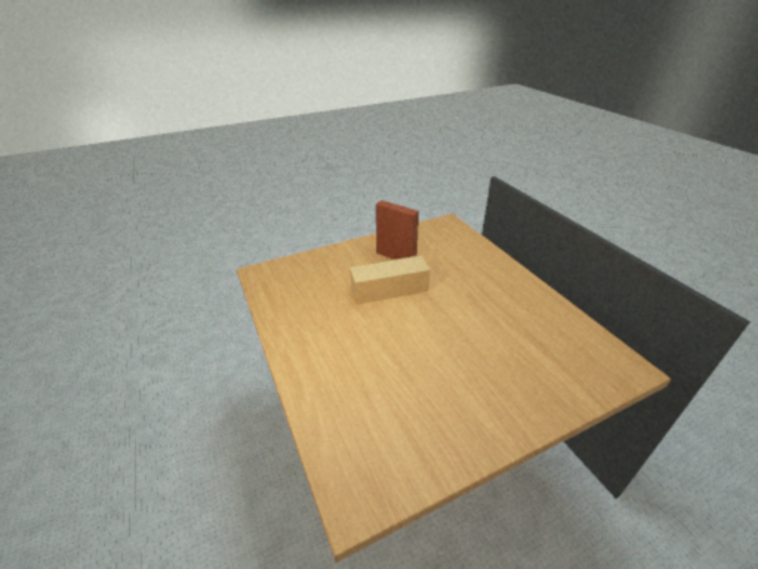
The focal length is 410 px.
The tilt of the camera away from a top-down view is 52 deg.
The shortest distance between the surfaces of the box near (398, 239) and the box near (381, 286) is 6.2 cm.
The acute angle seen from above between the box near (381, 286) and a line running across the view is 15 deg.
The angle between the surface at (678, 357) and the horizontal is 90 deg.
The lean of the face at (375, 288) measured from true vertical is 0 deg.
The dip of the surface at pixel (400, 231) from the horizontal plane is 90 deg.
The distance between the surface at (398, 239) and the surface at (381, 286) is 20.6 cm.
